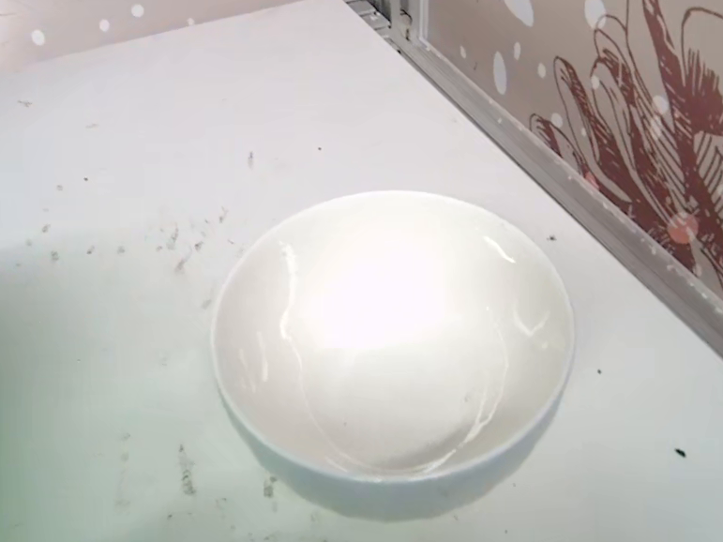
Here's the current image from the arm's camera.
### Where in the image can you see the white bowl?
<390, 331>

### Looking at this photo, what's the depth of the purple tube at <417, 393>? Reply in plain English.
This photo doesn't show any purple tube.

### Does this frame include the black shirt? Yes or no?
No.

